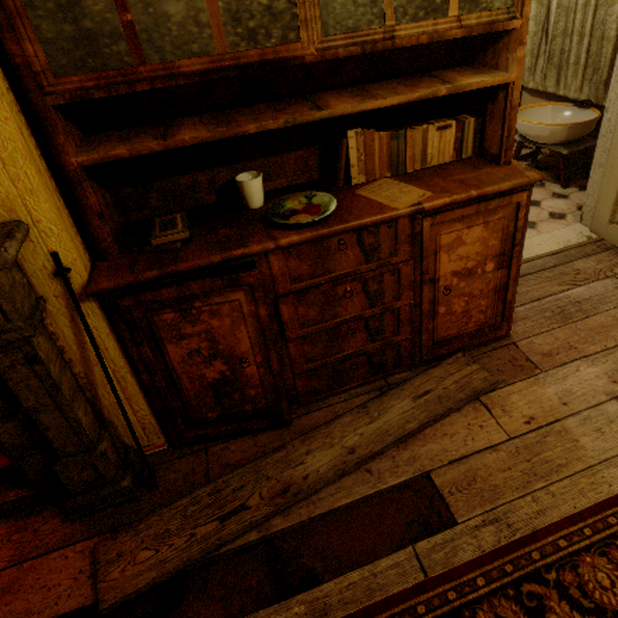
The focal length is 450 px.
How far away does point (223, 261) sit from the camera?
1.67 meters

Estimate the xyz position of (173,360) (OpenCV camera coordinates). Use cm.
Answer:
(-55, 20, 189)

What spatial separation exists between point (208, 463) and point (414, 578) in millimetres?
986

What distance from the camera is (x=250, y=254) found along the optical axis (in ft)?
5.54

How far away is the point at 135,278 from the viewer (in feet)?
5.32

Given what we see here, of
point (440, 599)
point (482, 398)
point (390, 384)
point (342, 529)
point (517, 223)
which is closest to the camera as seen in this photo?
point (440, 599)

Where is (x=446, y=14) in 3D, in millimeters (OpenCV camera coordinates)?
(505, -1082, 1534)

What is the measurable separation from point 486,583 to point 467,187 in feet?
4.85

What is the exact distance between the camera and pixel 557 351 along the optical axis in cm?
233

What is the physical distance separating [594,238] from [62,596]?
354cm

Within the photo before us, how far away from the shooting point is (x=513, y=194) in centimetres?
189

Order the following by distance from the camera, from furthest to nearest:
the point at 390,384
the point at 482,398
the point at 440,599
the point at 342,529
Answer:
1. the point at 390,384
2. the point at 482,398
3. the point at 342,529
4. the point at 440,599

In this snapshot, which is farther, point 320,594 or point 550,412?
point 550,412

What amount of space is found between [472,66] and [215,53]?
123 cm

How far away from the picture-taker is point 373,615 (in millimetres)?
1560

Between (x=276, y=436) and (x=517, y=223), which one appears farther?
(x=276, y=436)

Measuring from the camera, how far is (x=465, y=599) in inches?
61.1

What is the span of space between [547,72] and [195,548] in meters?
4.55

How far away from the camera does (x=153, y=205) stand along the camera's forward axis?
6.56 ft

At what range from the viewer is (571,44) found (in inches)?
141

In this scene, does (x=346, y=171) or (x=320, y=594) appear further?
(x=346, y=171)

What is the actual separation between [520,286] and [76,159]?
251 cm

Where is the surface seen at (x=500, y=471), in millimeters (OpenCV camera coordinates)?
(799, 664, 1879)
